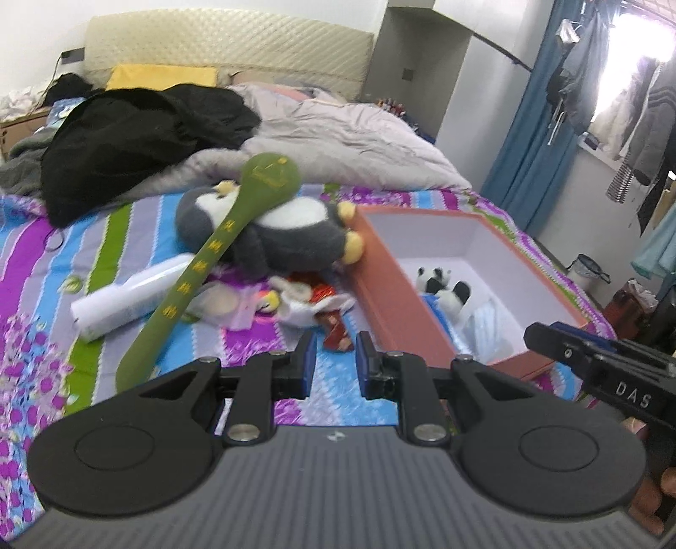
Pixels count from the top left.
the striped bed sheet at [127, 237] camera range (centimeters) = 50
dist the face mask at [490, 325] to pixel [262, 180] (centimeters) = 43
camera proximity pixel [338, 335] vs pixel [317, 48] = pixel [338, 335]
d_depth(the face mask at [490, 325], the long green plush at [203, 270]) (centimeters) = 6
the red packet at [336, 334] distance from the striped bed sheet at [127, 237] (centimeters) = 42
